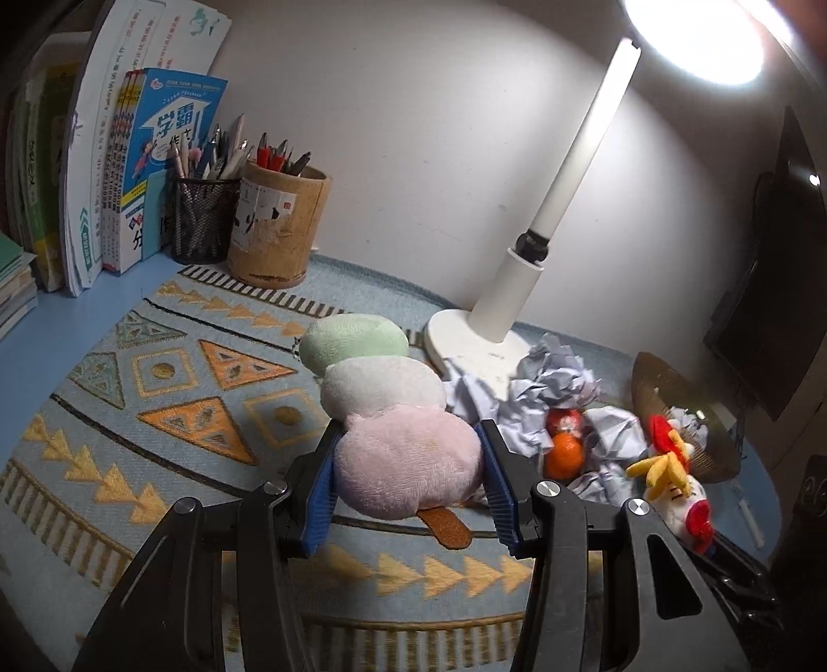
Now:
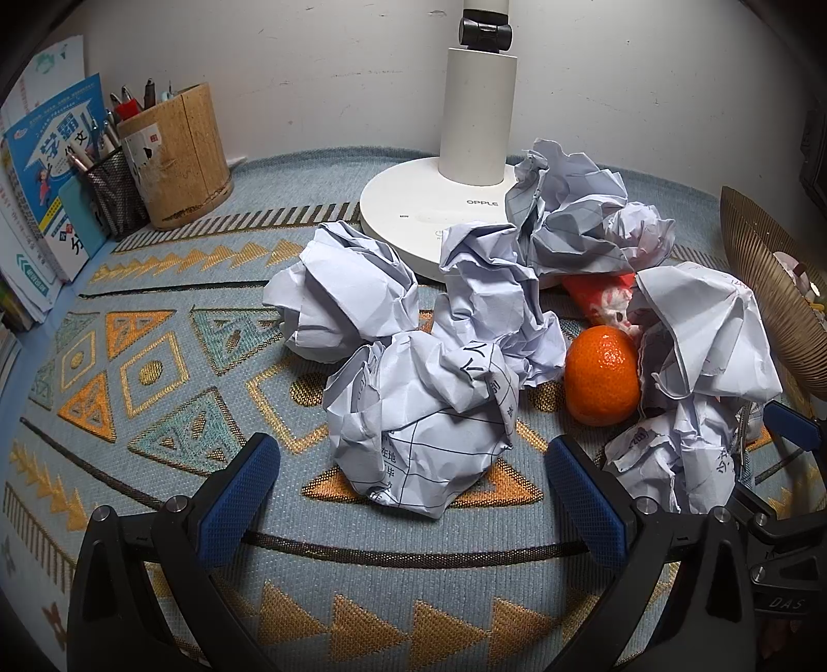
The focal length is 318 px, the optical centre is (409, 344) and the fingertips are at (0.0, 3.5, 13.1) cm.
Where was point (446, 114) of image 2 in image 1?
[491, 290]
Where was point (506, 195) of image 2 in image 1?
[521, 359]
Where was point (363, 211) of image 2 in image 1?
[434, 344]
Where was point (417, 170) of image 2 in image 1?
[456, 320]
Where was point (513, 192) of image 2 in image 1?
[527, 359]
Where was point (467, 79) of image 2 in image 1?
[513, 277]
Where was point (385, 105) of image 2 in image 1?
[439, 260]
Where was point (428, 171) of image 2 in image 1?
[462, 322]
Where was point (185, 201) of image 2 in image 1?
[280, 271]
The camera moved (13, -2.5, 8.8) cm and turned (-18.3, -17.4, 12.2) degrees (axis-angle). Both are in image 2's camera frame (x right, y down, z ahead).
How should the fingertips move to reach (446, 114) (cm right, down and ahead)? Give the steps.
In image 1: (491, 290)
Lens distortion: noticeable, but triangulation still works here
Without the rotation = (491, 290) rotated by (18.3, 17.4, -12.2) degrees = (596, 124)
Shift in x = 596 - 446 = 150 px
Pixels from centre = 596 - 409 = 187 px
Depth = (focal length · move right - pixels from centre · move ahead) / shift = (318 · 13 - 187 · 8.8) / 150 = (4134 - 1645.6) / 150 = 2488.4 / 150 = 16.6 cm
Right of the camera ≈ 2.4 cm
Down from the camera ≈ -15.0 cm
Offset = (right, down, depth) - fingertips = (2.4, -15.0, 16.6) - (0.0, 3.5, 13.1) = (2.4, -18.5, 3.5) cm
Between the fingers? no
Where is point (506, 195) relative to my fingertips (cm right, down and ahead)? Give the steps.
In image 1: (521, 359)
Lens distortion: noticeable, but triangulation still works here
Without the rotation = (521, 359) rotated by (18.3, 17.4, -12.2) degrees = (646, 205)
Shift in x = 646 - 506 = 140 px
Pixels from centre = 646 - 409 = 237 px
Depth = (focal length · move right - pixels from centre · move ahead) / shift = (318 · 13 - 237 · 8.8) / 140 = (4134 - 2085.6) / 140 = 2048.4 / 140 = 14.6 cm
Right of the camera ≈ 5.0 cm
Down from the camera ≈ -7.7 cm
Offset = (right, down, depth) - fingertips = (5.0, -7.7, 14.6) - (0.0, 3.5, 13.1) = (5.0, -11.2, 1.5) cm
Between the fingers? no
